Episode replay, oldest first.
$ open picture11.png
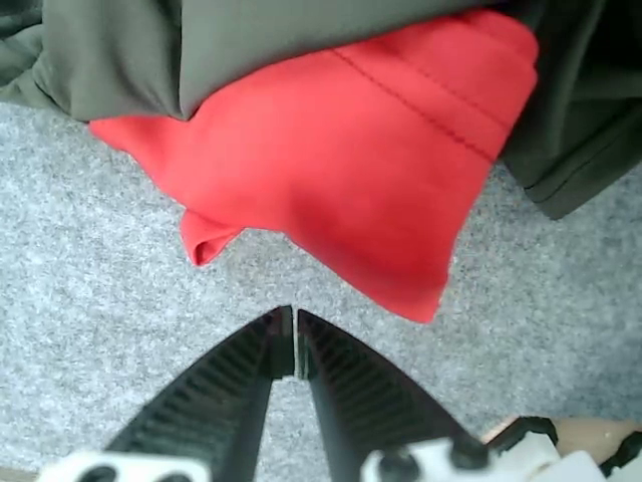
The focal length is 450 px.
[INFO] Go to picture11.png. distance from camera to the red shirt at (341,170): 10.7 centimeters
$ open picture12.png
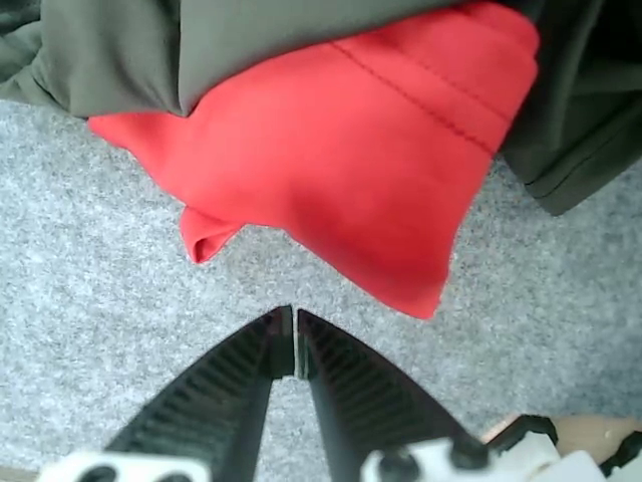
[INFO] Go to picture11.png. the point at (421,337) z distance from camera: 20.6 centimeters
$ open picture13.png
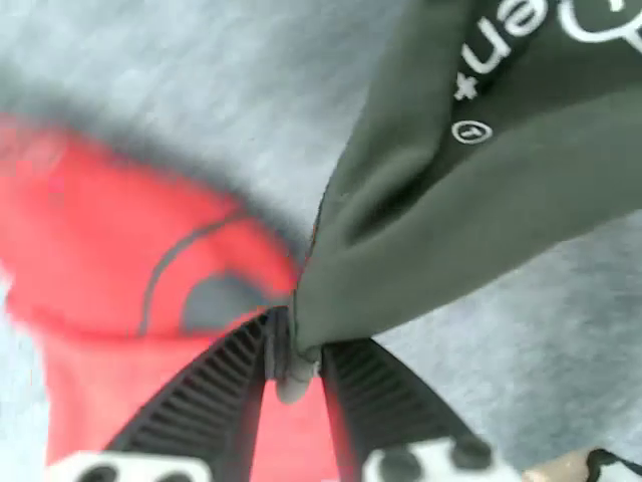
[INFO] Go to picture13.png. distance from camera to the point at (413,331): 22.4 centimeters
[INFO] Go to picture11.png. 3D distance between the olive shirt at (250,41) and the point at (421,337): 14.8 centimeters
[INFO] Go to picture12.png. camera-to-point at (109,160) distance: 18.7 centimeters
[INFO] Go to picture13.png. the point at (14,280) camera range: 17.6 centimeters
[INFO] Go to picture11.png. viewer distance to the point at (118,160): 18.7 centimeters
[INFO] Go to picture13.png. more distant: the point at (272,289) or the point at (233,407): the point at (272,289)
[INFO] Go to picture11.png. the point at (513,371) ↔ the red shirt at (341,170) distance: 14.9 centimeters
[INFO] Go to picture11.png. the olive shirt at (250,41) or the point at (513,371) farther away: the point at (513,371)
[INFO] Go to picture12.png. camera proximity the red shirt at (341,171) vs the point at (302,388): the red shirt at (341,171)
